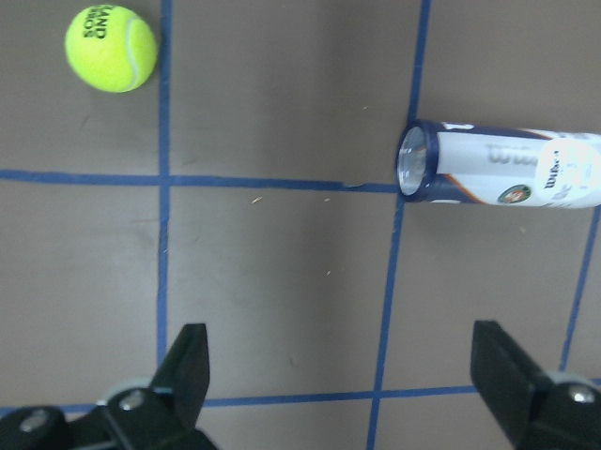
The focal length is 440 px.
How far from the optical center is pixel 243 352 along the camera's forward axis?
0.470 meters

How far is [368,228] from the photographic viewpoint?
1.521 ft

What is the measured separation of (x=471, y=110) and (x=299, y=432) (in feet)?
1.327

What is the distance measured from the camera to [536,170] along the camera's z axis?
0.399 metres

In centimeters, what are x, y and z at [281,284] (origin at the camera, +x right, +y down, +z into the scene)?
(-2.8, 6.4, 46.1)

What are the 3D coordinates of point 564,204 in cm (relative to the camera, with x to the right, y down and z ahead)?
(25.2, -1.8, 43.0)

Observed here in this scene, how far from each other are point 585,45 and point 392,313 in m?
0.352

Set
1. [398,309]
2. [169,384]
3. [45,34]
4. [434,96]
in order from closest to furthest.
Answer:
[169,384] < [45,34] < [434,96] < [398,309]

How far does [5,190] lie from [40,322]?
0.131 m

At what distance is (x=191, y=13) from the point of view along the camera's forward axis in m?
0.391

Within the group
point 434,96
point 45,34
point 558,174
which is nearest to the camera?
point 45,34

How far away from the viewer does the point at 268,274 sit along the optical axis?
0.456 metres

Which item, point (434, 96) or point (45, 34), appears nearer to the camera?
point (45, 34)

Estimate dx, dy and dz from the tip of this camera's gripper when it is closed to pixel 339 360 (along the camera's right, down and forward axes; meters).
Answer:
(0.024, 0.115, 0.334)

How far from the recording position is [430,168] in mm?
381

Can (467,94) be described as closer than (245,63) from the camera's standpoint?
No

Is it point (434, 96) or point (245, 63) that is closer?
point (245, 63)

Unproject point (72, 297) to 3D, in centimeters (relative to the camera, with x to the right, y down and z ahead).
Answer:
(-23.0, 7.3, 42.7)

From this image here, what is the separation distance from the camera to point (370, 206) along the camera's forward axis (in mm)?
459

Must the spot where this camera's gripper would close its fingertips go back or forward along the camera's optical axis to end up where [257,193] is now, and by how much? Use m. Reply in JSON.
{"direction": "forward", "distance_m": 0.276}

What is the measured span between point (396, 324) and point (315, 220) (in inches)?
6.13

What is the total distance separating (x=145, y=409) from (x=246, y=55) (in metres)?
0.368

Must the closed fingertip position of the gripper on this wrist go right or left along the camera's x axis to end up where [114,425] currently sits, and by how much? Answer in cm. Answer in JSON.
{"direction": "left", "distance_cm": 5.2}

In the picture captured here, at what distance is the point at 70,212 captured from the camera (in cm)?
41.0

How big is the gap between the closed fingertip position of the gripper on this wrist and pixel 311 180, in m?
0.294

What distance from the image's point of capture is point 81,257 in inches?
16.56
